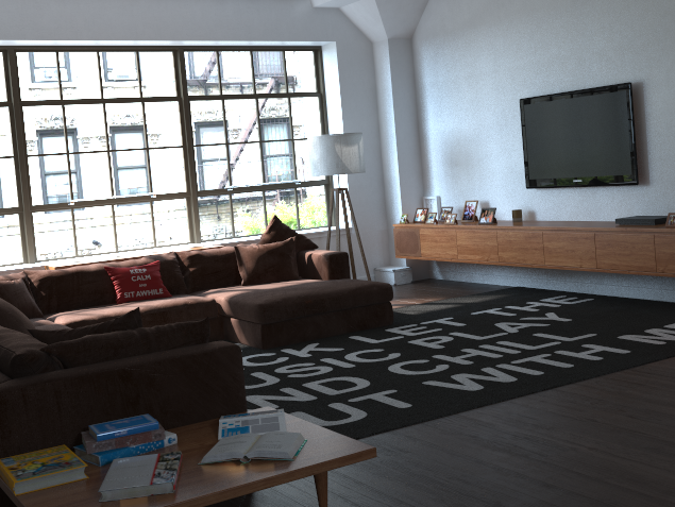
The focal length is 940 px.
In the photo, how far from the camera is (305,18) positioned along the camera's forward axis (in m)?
9.50

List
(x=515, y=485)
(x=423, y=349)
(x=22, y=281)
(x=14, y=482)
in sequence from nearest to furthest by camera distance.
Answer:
(x=14, y=482), (x=515, y=485), (x=423, y=349), (x=22, y=281)

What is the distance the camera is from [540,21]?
26.6 ft

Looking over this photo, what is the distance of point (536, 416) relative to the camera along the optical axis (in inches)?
177

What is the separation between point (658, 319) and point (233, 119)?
480 cm

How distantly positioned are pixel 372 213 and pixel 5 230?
3.61 meters

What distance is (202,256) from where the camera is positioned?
26.3ft

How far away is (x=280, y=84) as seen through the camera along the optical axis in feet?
32.2

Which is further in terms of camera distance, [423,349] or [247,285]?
[247,285]

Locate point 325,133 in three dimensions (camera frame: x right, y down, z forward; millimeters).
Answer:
(-123, -1283, 10035)

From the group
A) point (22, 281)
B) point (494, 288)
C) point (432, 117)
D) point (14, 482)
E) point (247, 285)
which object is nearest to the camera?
point (14, 482)

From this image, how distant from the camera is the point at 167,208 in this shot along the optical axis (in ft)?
30.4

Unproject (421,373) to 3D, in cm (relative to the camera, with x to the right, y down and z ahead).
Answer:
(50, 71, 558)

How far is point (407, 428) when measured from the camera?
4490 millimetres

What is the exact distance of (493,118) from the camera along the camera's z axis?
882cm

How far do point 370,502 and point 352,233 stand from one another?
6.40 metres

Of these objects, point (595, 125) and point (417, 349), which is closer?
point (417, 349)

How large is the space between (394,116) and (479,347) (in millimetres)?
4108

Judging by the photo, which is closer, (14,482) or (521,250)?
(14,482)

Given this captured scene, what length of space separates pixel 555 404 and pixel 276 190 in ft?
18.5

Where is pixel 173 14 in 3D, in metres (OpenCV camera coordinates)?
(-1.52, -2.23, 8.81)

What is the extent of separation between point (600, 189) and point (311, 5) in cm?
362

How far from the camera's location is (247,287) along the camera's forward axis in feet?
25.3
